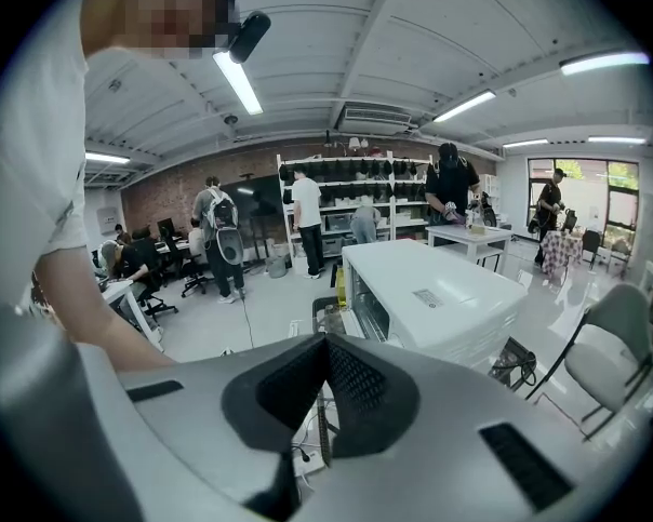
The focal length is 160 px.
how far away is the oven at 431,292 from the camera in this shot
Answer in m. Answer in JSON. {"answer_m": 0.25}
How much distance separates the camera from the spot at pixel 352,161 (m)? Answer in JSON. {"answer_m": 2.68}
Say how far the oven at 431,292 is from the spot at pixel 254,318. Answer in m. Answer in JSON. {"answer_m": 2.04}
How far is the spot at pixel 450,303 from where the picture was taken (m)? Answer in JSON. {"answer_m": 0.21}
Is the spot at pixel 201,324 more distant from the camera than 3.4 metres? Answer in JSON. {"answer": false}
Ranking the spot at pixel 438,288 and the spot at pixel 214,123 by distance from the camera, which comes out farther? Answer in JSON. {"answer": "spot at pixel 214,123"}
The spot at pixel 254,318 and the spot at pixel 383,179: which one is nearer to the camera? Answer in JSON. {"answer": "spot at pixel 254,318"}
